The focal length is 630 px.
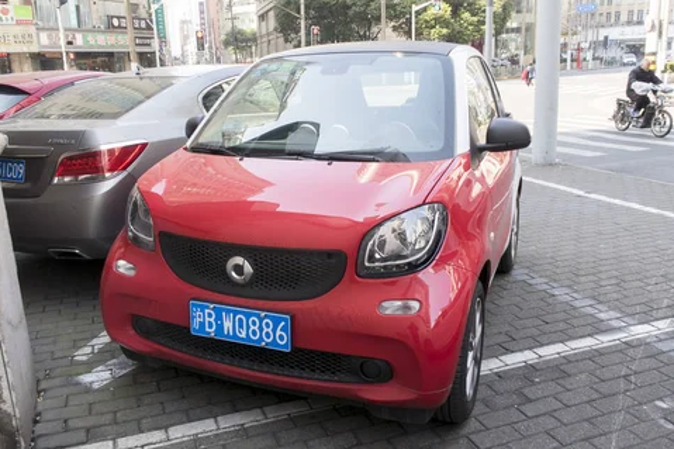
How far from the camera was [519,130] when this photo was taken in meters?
3.34

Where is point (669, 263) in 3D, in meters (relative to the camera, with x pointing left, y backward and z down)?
(-2.67, -5.17, 0.32)

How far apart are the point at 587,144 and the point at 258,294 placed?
36.7ft

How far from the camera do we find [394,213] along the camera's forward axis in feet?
8.35

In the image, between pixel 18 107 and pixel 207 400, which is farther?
pixel 18 107

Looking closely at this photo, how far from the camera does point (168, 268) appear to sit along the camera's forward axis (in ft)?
8.94

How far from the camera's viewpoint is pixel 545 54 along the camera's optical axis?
29.9 feet

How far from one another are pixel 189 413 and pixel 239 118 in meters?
1.64

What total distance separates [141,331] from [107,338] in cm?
103

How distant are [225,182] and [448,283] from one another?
109 cm

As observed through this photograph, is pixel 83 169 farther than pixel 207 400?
Yes

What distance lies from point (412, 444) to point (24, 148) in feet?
9.75

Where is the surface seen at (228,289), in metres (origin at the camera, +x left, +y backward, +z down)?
(0.45, -2.58, 0.27)

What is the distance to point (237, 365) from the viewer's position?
2675 mm

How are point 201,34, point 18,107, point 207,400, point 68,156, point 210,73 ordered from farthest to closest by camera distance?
1. point 201,34
2. point 18,107
3. point 210,73
4. point 68,156
5. point 207,400

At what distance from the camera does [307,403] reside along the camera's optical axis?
3.08 metres

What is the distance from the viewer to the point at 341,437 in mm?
2798

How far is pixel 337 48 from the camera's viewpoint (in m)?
3.97

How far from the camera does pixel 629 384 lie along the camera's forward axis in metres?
3.26

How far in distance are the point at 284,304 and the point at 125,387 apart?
1.23m

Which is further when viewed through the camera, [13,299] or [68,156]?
[68,156]

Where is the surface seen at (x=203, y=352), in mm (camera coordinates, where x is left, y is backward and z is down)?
(588, -2747, 563)

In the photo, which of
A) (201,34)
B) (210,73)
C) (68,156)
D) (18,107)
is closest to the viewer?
(68,156)
